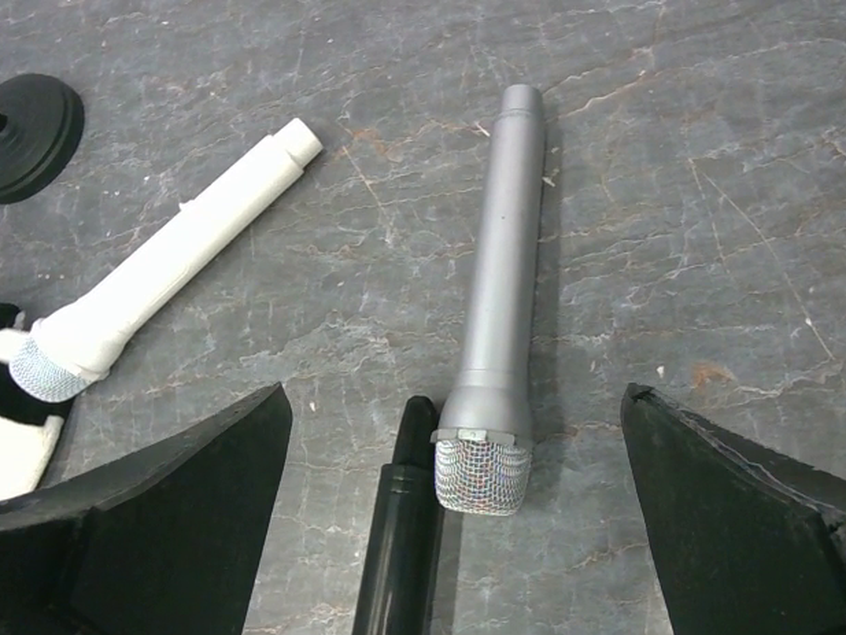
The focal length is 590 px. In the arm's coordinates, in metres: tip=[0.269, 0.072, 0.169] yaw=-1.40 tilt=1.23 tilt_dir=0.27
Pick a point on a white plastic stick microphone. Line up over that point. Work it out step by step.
White plastic stick microphone: pixel (77, 339)
Spot straight below the gripper: (531, 457)
Error right in the image ≈ -0.266 m
Error up in the image ≈ 0.076 m
Image right, in the arm's axes = (cos(yaw), sin(yaw)) = (cos(-1.40), sin(-1.40)) = (0.170, -0.985)
Image up, in the arm's axes = (-sin(yaw), cos(yaw)) = (0.985, 0.170)
Move = error right × image right + error up × image up = -0.266 × (0.170, -0.985) + 0.076 × (0.985, 0.170) = (0.030, 0.275) m
New position = tip + move = (0.269, 0.072) + (0.030, 0.275) = (0.299, 0.347) m
Distance to move = √(0.030² + 0.275²) = 0.277 m
Lined up already (within 0.02 m)? 0.277 ≥ 0.02, so no
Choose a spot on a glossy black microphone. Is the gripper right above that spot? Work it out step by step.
Glossy black microphone: pixel (396, 590)
Spot straight below the gripper: (531, 457)
Error right in the image ≈ -0.064 m
Error up in the image ≈ -0.057 m
Image right, in the arm's axes = (cos(yaw), sin(yaw)) = (cos(-1.40), sin(-1.40)) = (0.170, -0.985)
Image up, in the arm's axes = (-sin(yaw), cos(yaw)) = (0.985, 0.170)
Move = error right × image right + error up × image up = -0.064 × (0.170, -0.985) + (-0.057) × (0.985, 0.170) = (-0.067, 0.053) m
New position = tip + move = (0.269, 0.072) + (-0.067, 0.053) = (0.202, 0.125) m
Distance to move = √((-0.067)² + 0.053²) = 0.085 m
Lined up (within 0.02 m)? 0.085 ≥ 0.02, so no
